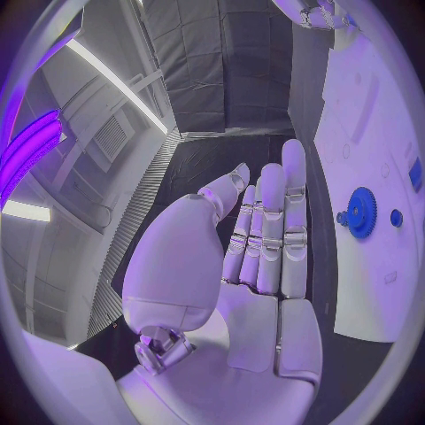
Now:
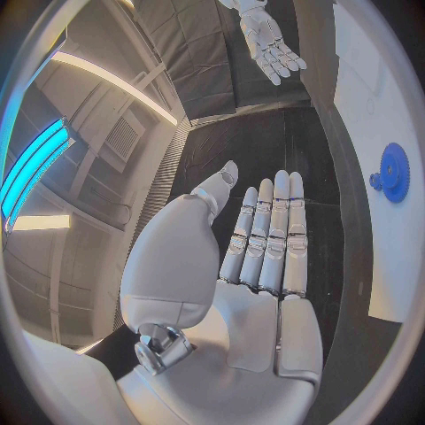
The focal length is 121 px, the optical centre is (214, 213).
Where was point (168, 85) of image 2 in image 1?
[163, 93]
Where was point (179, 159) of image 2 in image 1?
[165, 169]
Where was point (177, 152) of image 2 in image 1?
[164, 162]
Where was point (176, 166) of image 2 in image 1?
[162, 175]
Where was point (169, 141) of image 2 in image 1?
[157, 149]
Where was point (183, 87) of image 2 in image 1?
[178, 99]
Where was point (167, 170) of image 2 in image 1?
[153, 178]
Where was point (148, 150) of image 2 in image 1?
[135, 155]
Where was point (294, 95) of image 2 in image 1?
[281, 123]
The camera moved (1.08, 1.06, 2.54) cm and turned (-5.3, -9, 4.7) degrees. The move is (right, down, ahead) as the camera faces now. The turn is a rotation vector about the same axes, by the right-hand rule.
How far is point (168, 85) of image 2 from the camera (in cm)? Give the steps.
Match in image 1: (163, 93)
Lens distortion: too large to triangulate
Estimated depth ≈ 195.2 cm
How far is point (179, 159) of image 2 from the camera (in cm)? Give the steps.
Match in image 1: (165, 169)
Lens distortion: too large to triangulate
Estimated depth ≈ 139.2 cm
